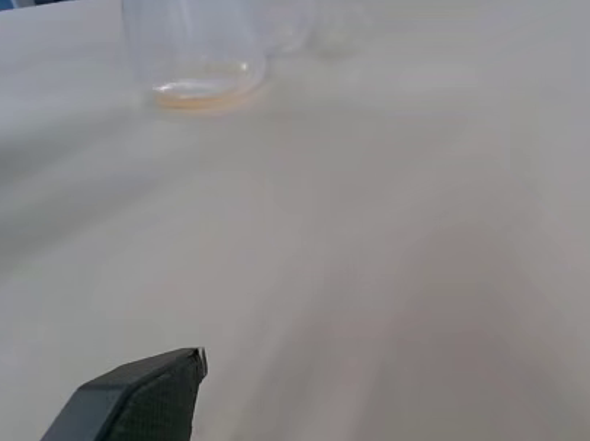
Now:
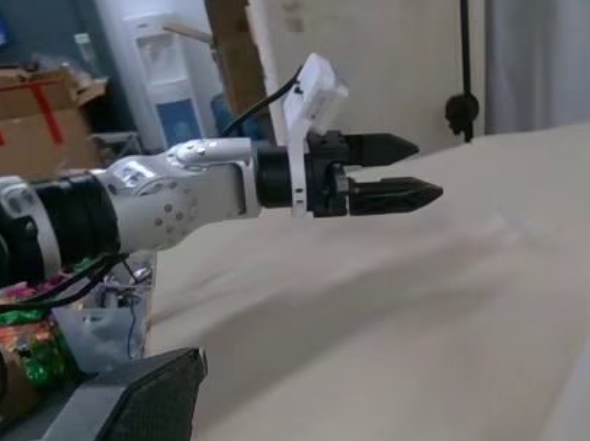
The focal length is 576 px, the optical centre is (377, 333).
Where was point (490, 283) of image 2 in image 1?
[267, 101]
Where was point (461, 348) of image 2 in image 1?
[218, 162]
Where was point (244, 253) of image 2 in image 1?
out of view
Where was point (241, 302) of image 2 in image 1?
out of view
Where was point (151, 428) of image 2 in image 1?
on the gripper
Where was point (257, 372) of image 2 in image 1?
out of view
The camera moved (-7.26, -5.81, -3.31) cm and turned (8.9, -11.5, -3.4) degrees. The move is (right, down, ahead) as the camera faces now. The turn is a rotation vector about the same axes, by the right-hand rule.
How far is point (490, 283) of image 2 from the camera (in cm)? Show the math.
Match in image 1: (267, 101)
Lens distortion: small
Corrected for the turn = (267, 101) rotated by (-8.9, 11.5, 3.4) degrees = (397, 200)
Parallax in x = 397 - 490 = -93 px
Pixels from centre = 397 - 377 = 20 px
Depth = (focal length · move right - pixels from centre · move ahead) / parallax = (576 · (-7.26) - 20 · (-3.31)) / (-93) = (-4181.76 - (-66.2)) / (-93) = -4115.56 / (-93) = 44.3 cm
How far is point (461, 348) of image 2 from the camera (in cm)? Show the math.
Match in image 1: (218, 162)
Lens distortion: small
Corrected for the turn = (218, 162) rotated by (-8.9, 11.5, 3.4) degrees = (348, 255)
Parallax in x = 348 - 461 = -113 px
Pixels from centre = 348 - 377 = -29 px
Depth = (focal length · move right - pixels from centre · move ahead) / parallax = (576 · (-7.26) - (-29) · (-3.31)) / (-113) = (-4181.76 - 95.99) / (-113) = -4277.75 / (-113) = 37.9 cm
